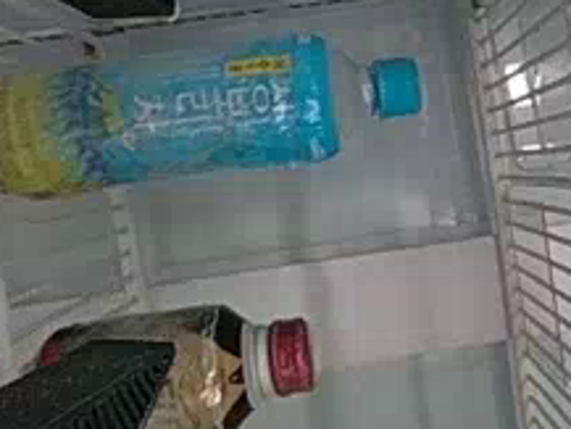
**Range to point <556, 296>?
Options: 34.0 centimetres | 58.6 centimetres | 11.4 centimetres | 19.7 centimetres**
34.0 centimetres

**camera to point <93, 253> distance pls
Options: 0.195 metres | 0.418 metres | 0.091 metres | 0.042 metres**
0.418 metres

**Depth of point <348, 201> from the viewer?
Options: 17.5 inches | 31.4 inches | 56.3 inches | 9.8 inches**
17.5 inches

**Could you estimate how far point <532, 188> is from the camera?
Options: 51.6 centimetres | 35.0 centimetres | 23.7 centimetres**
35.0 centimetres

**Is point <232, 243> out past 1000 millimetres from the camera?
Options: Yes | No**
No

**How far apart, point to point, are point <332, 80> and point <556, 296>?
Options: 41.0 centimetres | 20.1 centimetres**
20.1 centimetres

